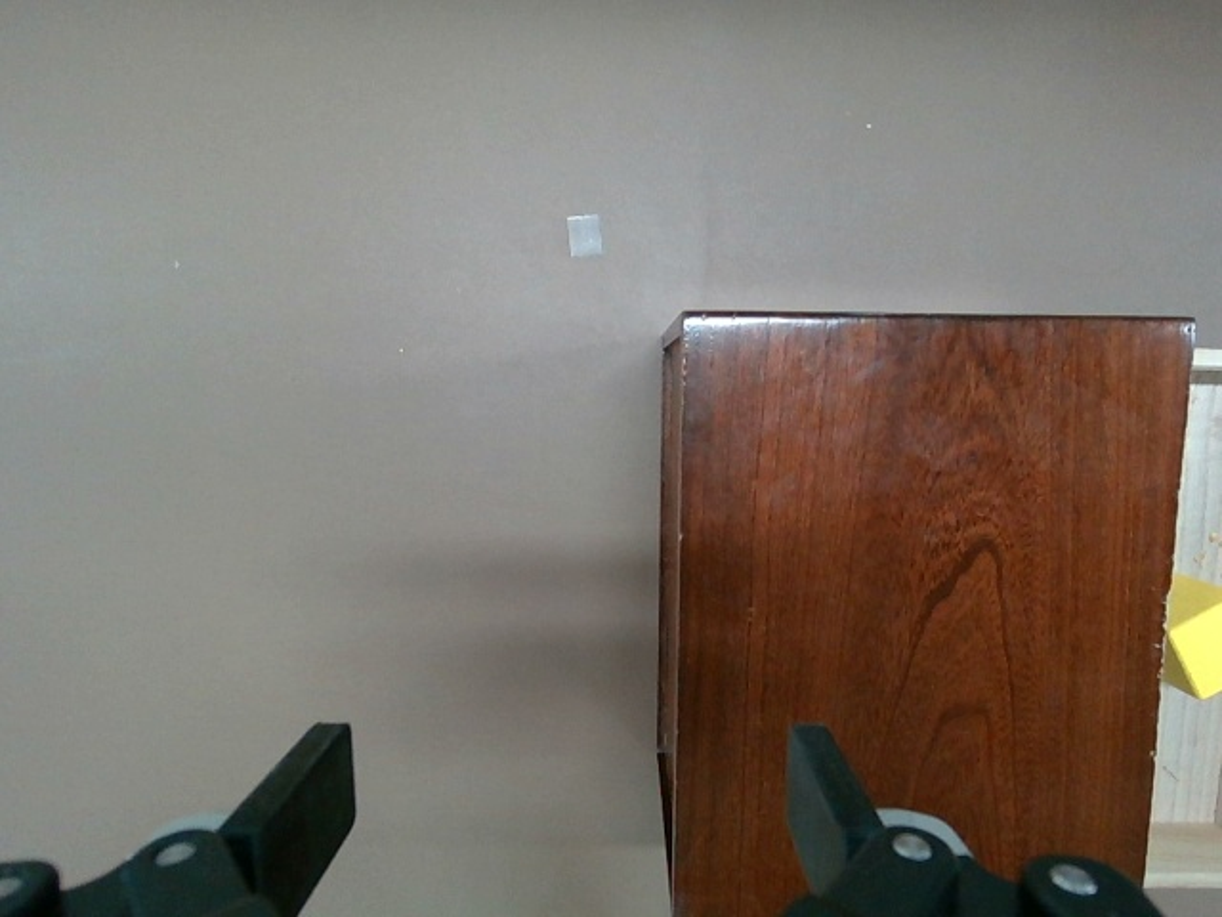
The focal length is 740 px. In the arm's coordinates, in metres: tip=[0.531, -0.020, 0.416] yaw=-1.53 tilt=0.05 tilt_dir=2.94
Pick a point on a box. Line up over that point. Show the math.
Box: pixel (917, 612)
Going straight down, the gripper lands at: (610, 473)
Gap right in the picture ~ 0.162 m
Gap up in the picture ~ -0.045 m
Picture right, in the arm's axes = (cos(yaw), sin(yaw)) = (cos(-1.53), sin(-1.53)) = (0.041, -0.999)
Picture up, in the arm's axes = (-sin(yaw), cos(yaw)) = (0.999, 0.041)
Move = gap right * picture right + gap up * picture up = 0.162 * (0.041, -0.999) + (-0.045) * (0.999, 0.041) = (-0.038, -0.164) m
Target = tip + move = (0.531, -0.020) + (-0.038, -0.164) = (0.493, -0.184) m
Length of the move = sqrt((-0.038)**2 + (-0.164)**2) = 0.168 m
Already lined up (within 0.02 m)? 0.168 >= 0.02, so no
